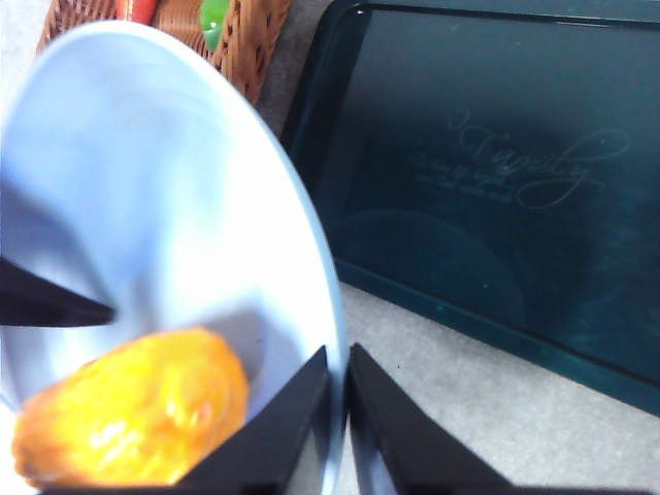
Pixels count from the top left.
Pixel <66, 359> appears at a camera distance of 17.9 centimetres.
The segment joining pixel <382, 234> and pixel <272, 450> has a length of 18.5 centimetres.
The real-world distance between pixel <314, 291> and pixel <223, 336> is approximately 6.8 centimetres.
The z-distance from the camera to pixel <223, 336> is 15.3 centimetres.
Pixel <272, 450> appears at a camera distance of 7.3 centimetres.
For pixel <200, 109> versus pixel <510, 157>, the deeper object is pixel <510, 157>.
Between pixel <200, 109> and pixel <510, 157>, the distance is 15.1 centimetres.
